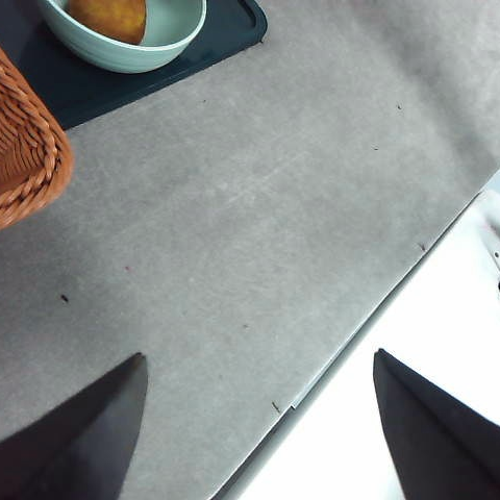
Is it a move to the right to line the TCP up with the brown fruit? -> no
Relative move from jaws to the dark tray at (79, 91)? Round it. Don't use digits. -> thirteen centimetres to the left; six centimetres up; twenty-six centimetres forward
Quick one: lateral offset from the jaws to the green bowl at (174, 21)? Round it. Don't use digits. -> seven centimetres to the left
